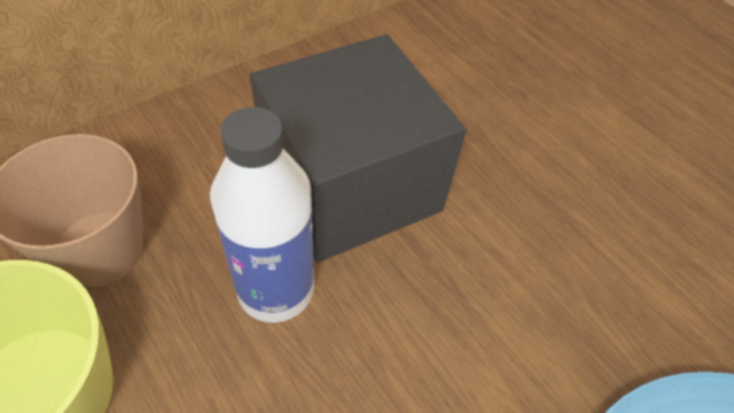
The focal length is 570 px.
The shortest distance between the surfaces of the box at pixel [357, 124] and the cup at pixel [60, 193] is 9.4 centimeters.
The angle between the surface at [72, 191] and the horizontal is 77 deg.
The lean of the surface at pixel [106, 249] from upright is 10 deg.
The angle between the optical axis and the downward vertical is 36 deg.
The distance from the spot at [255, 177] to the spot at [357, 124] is 11.2 centimeters.
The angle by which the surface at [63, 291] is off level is 81 deg.
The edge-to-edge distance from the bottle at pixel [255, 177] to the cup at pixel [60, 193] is 6.0 centimeters.
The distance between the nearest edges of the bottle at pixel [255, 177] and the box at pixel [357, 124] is 0.7 centimeters.
